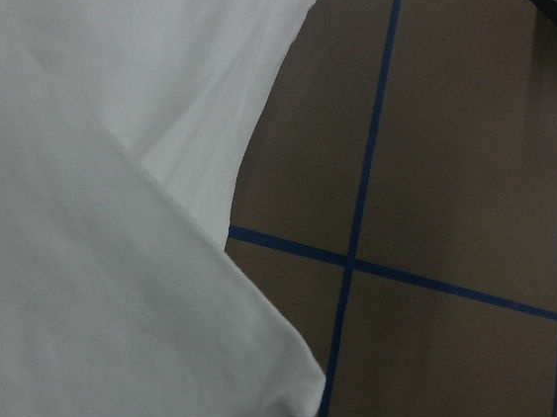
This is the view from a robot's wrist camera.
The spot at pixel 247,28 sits 13.8 in from the camera.
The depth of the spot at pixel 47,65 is 11.0 in.
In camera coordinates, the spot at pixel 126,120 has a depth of 12.0 in.
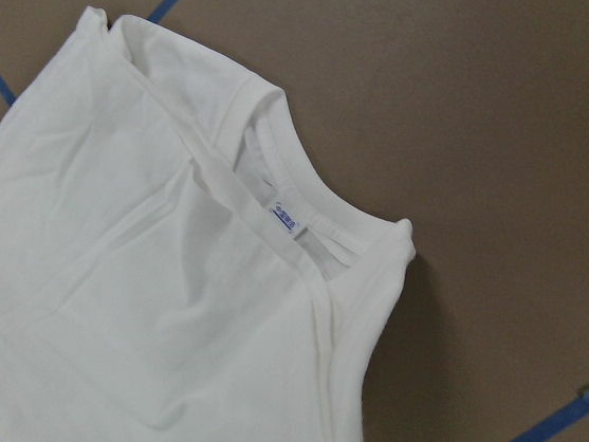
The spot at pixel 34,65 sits 16.8 in from the camera.
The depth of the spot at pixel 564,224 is 11.3 in.
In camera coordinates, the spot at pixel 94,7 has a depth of 16.1 in.
